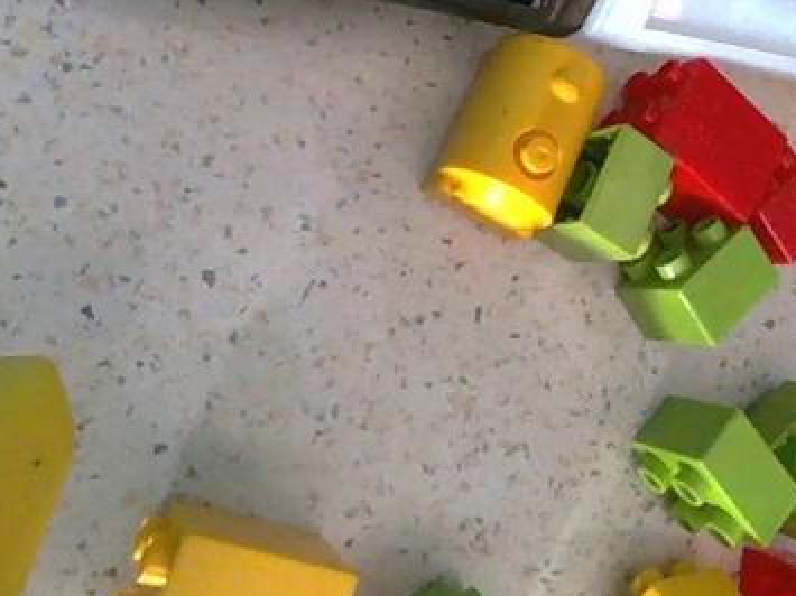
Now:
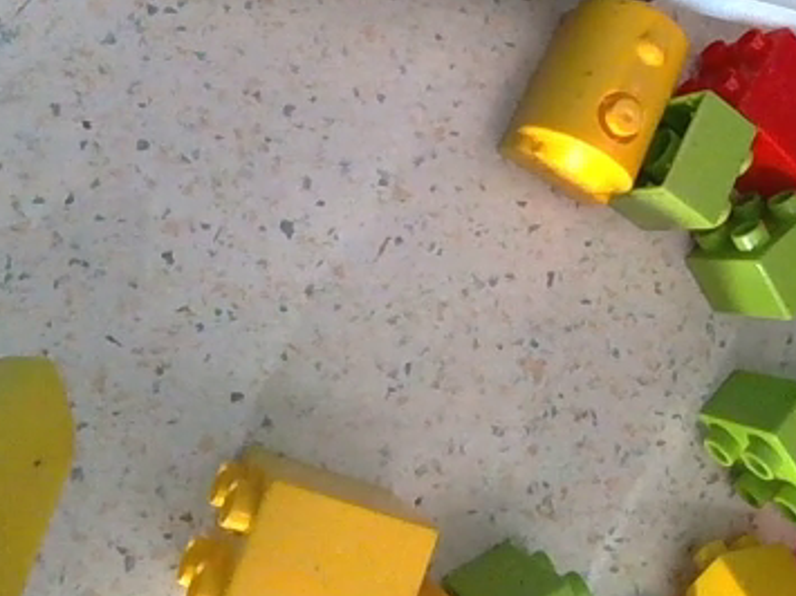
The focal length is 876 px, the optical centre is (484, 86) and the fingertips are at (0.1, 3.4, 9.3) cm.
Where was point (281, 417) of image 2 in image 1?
[206, 466]
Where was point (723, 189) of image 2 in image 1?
[641, 220]
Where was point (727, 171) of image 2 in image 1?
[645, 203]
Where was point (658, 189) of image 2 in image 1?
[576, 223]
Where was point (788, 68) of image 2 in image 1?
[704, 98]
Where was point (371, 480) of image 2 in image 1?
[299, 525]
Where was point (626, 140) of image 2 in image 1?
[542, 177]
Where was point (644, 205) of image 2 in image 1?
[566, 238]
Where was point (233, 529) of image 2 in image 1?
[150, 585]
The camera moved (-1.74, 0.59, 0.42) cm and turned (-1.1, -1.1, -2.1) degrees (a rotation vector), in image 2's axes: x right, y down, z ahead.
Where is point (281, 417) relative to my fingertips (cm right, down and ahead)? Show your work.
Match in image 1: (206, 466)
Lens distortion: small
Corrected for the turn = (206, 466) rotated by (1.1, 1.1, 2.1) degrees = (213, 434)
Parallax in x = 213 - 281 = -68 px
Pixels from centre = 213 - 484 = -271 px
Depth = (focal length * move right - pixels from centre * move ahead) / parallax = (876 * (-1.74) - (-271) * 0.42) / (-68) = (-1524.24 - (-113.82)) / (-68) = -1410.42 / (-68) = 20.7 cm
Right of the camera = (x - centre x) * depth / focal length = (281 - 484) * 20.7 / 876 = -4.8 cm
Down from the camera = (y - centre y) * depth / focal length = (417 - 86) * 20.7 / 876 = 7.8 cm
From the fingertips = (right, down, depth) - fingertips = (-4.8, 7.8, 20.7) - (0.1, 3.4, 9.3) = (-4.9, 4.4, 11.4) cm
Between the fingers? no
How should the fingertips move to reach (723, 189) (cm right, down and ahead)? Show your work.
Match in image 1: (641, 220)
Lens distortion: small
Corrected for the turn = (641, 220) rotated by (1.1, 1.1, 2.1) degrees = (653, 209)
Parallax in x = 653 - 723 = -70 px
Pixels from centre = 653 - 484 = 169 px
Depth = (focal length * move right - pixels from centre * move ahead) / parallax = (876 * (-1.74) - 169 * 0.42) / (-70) = (-1524.24 - 70.98) / (-70) = -1595.22 / (-70) = 22.8 cm
Right of the camera = (x - centre x) * depth / focal length = (723 - 484) * 22.8 / 876 = 6.2 cm
Down from the camera = (y - centre y) * depth / focal length = (189 - 86) * 22.8 / 876 = 2.7 cm
From the fingertips = (right, down, depth) - fingertips = (6.2, 2.7, 22.8) - (0.1, 3.4, 9.3) = (6.1, -0.7, 13.5) cm
Between the fingers? no
